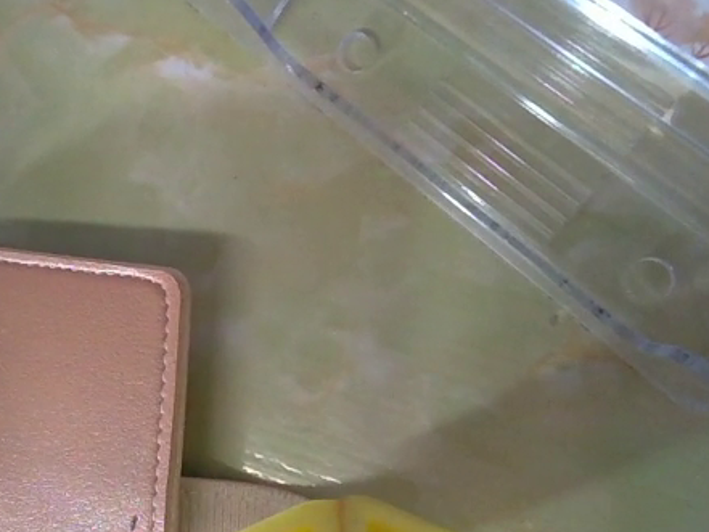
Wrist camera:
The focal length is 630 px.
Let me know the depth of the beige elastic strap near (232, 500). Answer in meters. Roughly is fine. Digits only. 0.12
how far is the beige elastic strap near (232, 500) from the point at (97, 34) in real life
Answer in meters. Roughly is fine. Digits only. 0.10
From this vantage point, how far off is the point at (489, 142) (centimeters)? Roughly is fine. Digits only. 11
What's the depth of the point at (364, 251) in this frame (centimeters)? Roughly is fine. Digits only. 11
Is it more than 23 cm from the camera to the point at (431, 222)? No.
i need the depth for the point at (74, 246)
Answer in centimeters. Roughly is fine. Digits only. 14
